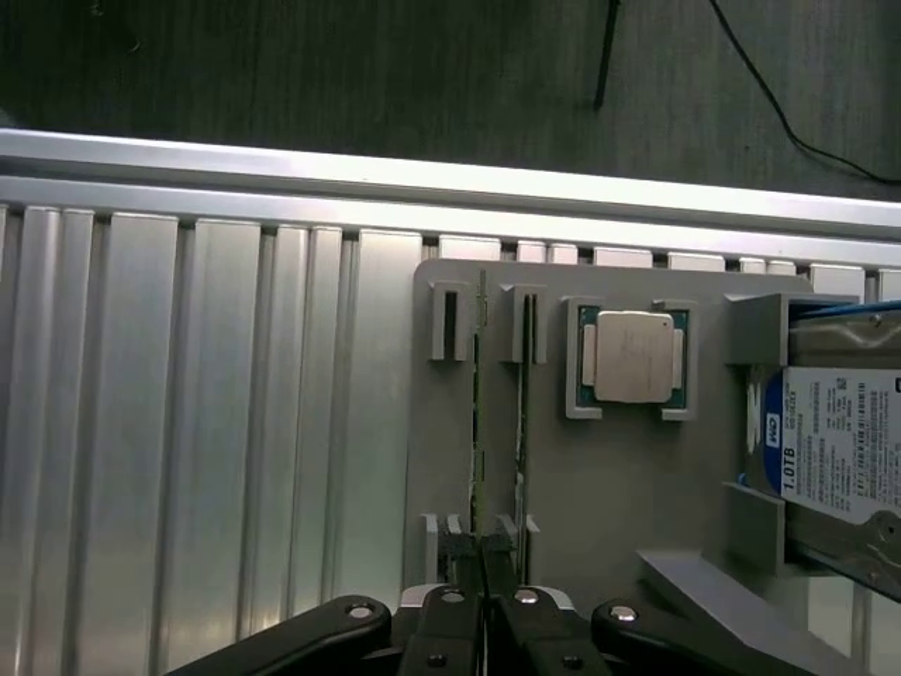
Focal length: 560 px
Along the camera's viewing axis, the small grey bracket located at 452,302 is 25.8 centimeters out.
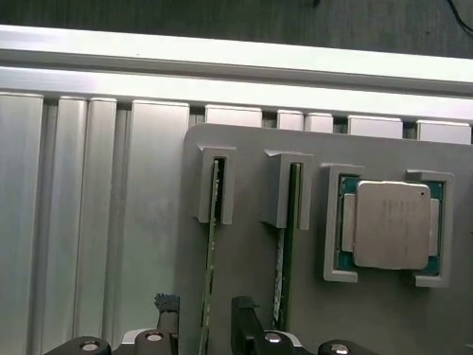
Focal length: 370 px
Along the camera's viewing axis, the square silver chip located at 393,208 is 18.3 centimeters out.
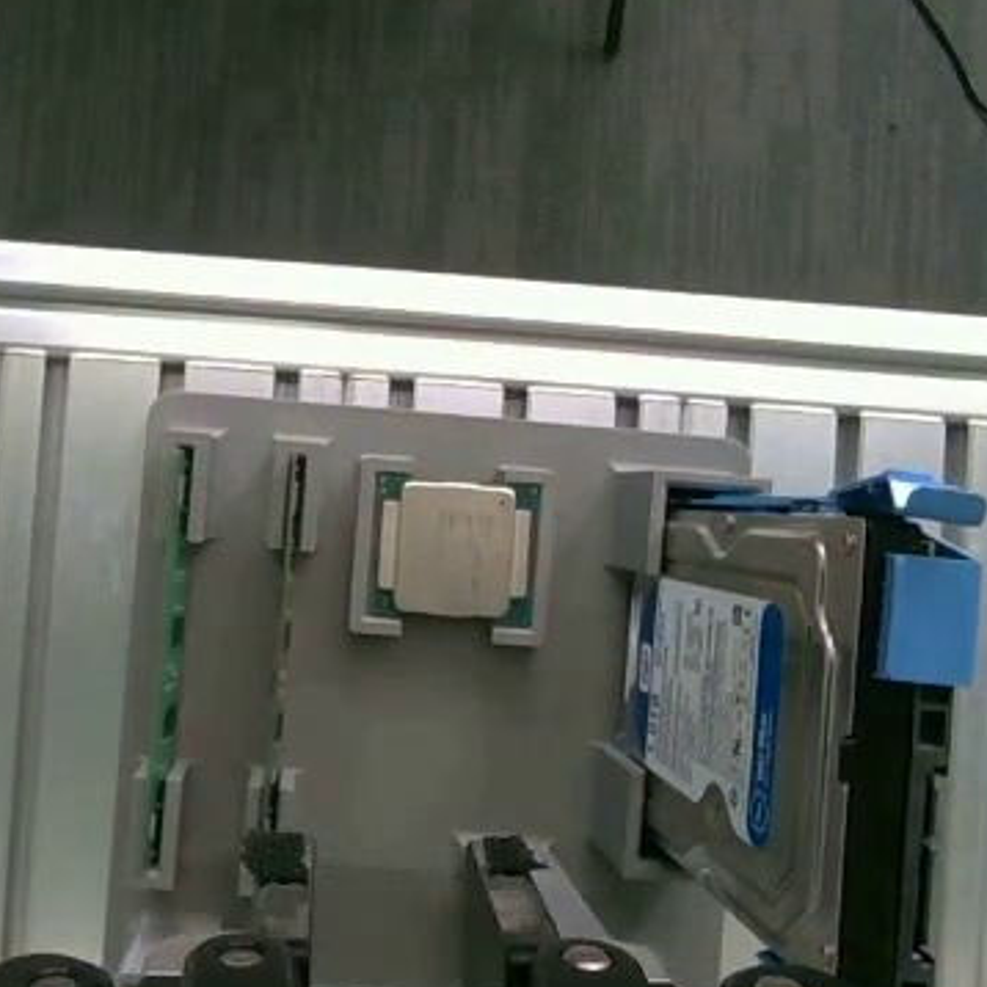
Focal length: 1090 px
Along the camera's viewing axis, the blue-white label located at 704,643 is 29.8 centimeters out.
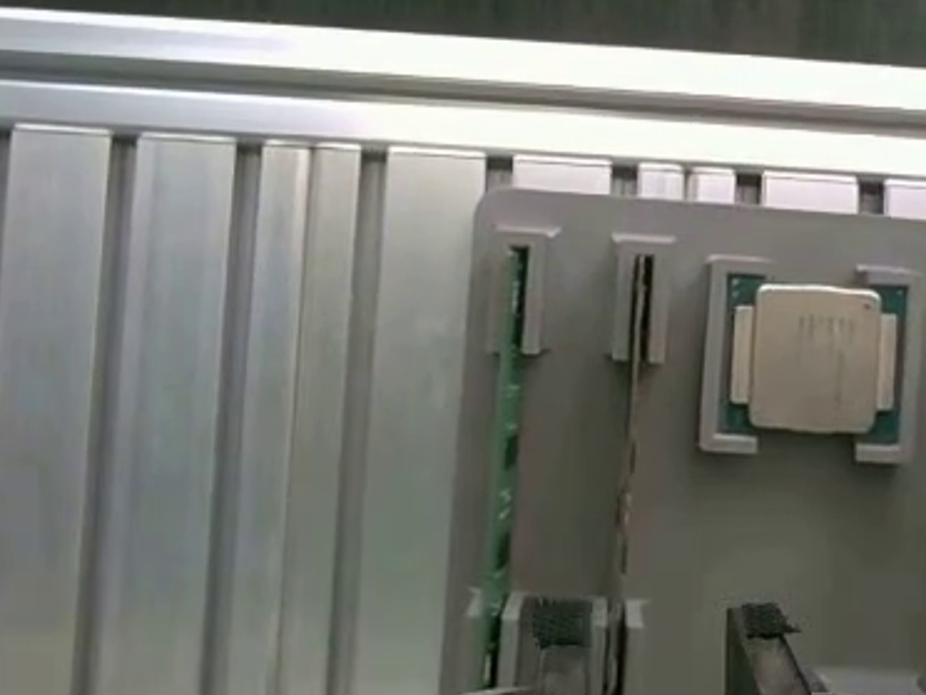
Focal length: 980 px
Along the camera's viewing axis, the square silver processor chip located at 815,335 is 29.2 centimeters out.
